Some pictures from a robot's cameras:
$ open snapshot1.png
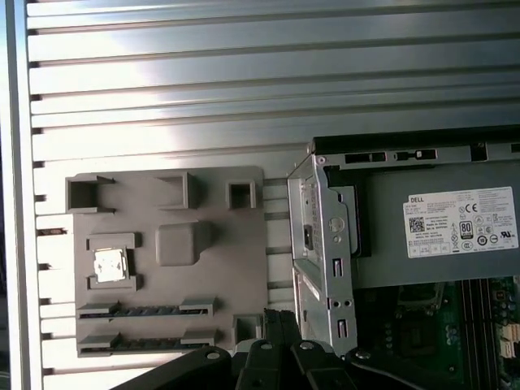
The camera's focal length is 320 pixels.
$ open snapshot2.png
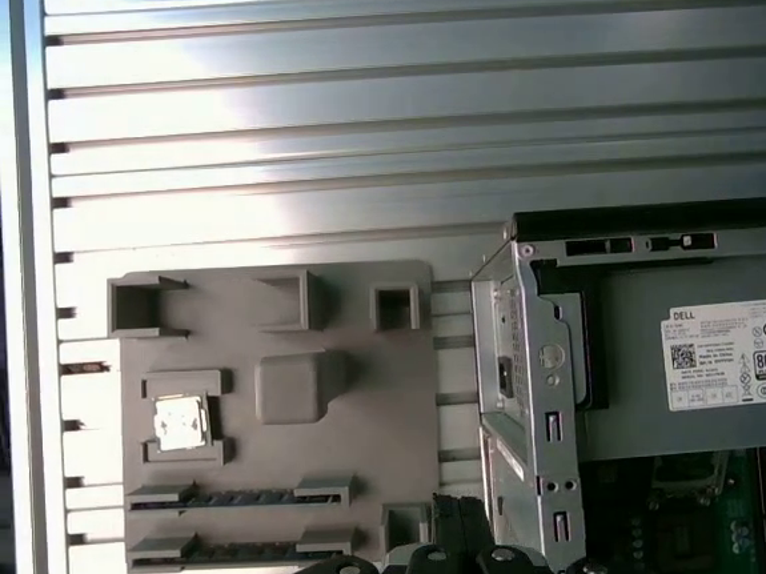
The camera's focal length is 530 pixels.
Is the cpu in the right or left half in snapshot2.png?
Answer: Left
